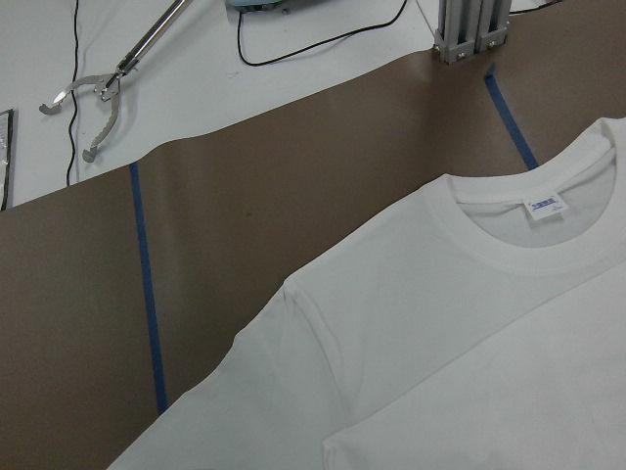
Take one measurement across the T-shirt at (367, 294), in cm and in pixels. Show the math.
Actual size ~ 14.4 cm
Edges: (335, 246), (425, 380)
Apparent size = sqrt((425 - 335)**2 + (380 - 246)**2) = 161 px
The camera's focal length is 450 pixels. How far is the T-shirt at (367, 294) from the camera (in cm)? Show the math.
Depth = focal length * actual size / apparent size = 450 * 14.4 / 161 = 40.2 cm
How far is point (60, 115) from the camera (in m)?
0.723
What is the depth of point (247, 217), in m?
0.470
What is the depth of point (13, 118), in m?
0.744
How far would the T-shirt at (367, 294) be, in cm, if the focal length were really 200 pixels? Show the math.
Depth = focal length * actual size / apparent size = 200 * 14.4 / 161 = 17.9 cm
